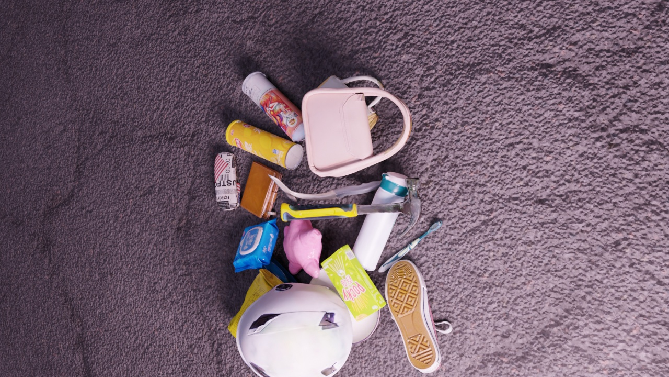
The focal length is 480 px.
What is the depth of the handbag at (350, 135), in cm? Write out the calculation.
Edges: (303, 125), (411, 125)
Actual span parallel to the image plane ≈ 23.6 cm
Span in pixels = 411 - 303 = 108 px
Depth = focal length * actual span / span in pixels = 480 * 23.6 / 108 = 104.9 cm
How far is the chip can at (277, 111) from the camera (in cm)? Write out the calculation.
Edges: (245, 78), (304, 136)
Actual span parallel to the image plane ≈ 21.2 cm
Span in pixels = sqrt((304 - 245)^2 + (136 - 78)^2) = 83 px
Depth = focal length * actual span / span in pixels = 480 * 21.2 / 83 = 122.6 cm
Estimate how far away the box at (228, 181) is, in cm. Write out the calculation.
Edges: (224, 152), (229, 210)
Actual span parallel to the image plane ≈ 16.1 cm
Span in pixels = sqrt((229 - 224)^2 + (210 - 152)^2) = 58 px
Depth = focal length * actual span / span in pixels = 480 * 16.1 / 58 = 133.2 cm
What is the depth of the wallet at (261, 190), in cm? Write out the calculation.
Edges: (268, 167), (253, 214)
Actual span parallel to the image plane ≈ 13.1 cm
Span in pixels = sqrt((268 - 253)^2 + (214 - 167)^2) = 49 px
Depth = focal length * actual span / span in pixels = 480 * 13.1 / 49 = 128.3 cm
